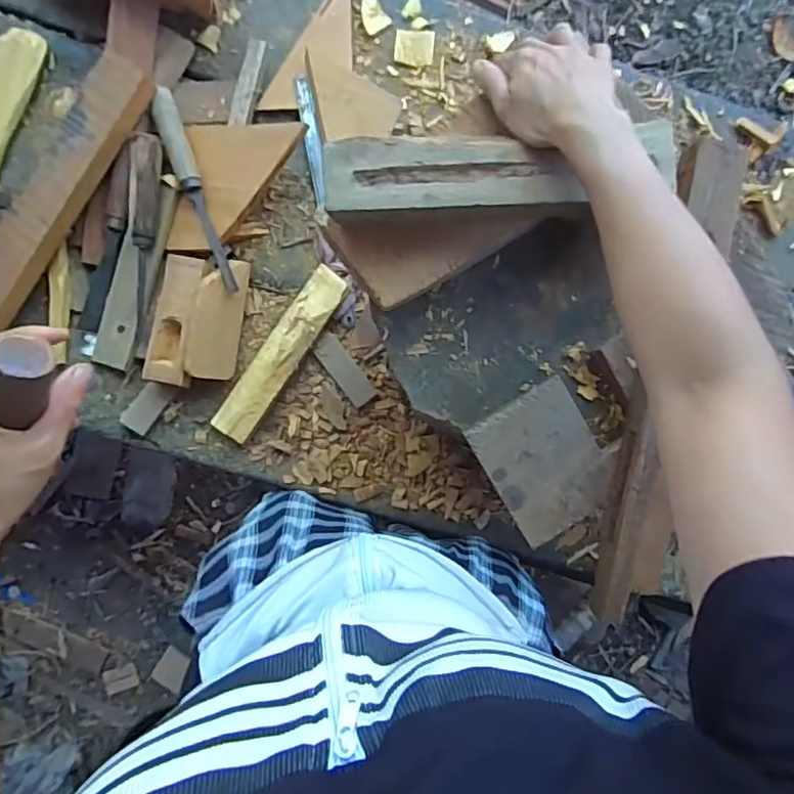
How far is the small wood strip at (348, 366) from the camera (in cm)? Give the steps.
Opposite edges: (319, 338), (369, 402)
Actual span ≈ 10.1 cm
Span in pixels = sqrt((369 - 319)^2 + (402 - 338)^2) = 81 px
Focal length ≈ 580 px
Distance from the camera = focal length * actual span / span in pixels = 580 * 10.1 / 81 = 72.3 cm
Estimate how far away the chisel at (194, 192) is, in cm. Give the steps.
Opposite edges: (156, 88), (228, 292)
Actual span ≈ 25.0 cm
Span in pixels = sqrt((228 - 156)^2 + (292 - 88)^2) = 216 px
Distance from the camera = focal length * actual span / span in pixels = 580 * 25.0 / 216 = 67.1 cm
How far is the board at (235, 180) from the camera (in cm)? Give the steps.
Opposite edges: (185, 129), (303, 129)
Actual span ≈ 13.9 cm
Span in pixels = 303 - 185 = 118 px
Distance from the camera = focal length * actual span / span in pixels = 580 * 13.9 / 118 = 68.3 cm
